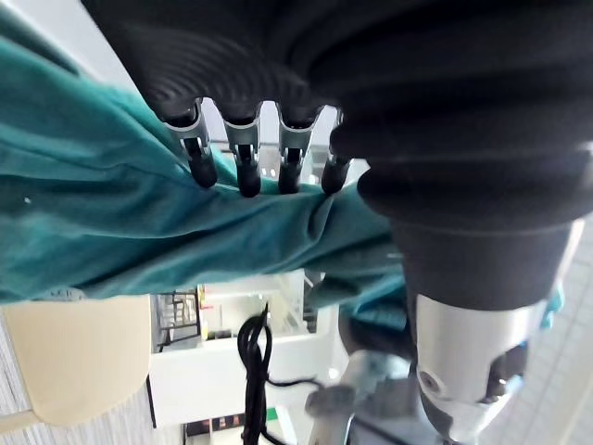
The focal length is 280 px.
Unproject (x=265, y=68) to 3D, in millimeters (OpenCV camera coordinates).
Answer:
(-9, -42, 72)

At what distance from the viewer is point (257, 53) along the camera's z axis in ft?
0.221

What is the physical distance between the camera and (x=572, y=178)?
0.198ft

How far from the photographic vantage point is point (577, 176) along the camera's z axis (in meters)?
0.060

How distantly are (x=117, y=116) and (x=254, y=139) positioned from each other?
7.4cm

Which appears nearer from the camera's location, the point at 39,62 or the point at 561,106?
the point at 561,106

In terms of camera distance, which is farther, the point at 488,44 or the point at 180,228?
the point at 180,228

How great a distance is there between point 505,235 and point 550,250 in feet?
0.044

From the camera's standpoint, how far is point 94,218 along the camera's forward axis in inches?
5.95

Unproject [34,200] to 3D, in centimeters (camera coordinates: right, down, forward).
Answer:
(-13.6, -1.6, 14.4)

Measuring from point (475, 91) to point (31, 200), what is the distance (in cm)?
19.4

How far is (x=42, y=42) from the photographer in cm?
11.6

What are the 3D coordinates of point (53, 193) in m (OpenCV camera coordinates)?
(-0.128, -0.020, 0.146)

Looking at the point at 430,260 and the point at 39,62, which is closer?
the point at 430,260

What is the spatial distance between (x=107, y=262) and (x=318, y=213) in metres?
0.127

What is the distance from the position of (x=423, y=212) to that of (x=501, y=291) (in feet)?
0.112

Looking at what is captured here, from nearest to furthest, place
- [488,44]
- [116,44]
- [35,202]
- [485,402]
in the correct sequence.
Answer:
[488,44]
[116,44]
[485,402]
[35,202]

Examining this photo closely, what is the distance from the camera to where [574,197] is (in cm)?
6.2

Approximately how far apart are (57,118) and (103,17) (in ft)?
0.339

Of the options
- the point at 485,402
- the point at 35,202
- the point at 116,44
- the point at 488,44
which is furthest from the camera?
the point at 35,202

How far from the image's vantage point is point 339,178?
167 millimetres

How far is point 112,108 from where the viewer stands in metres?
0.146

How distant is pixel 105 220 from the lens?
0.152 m
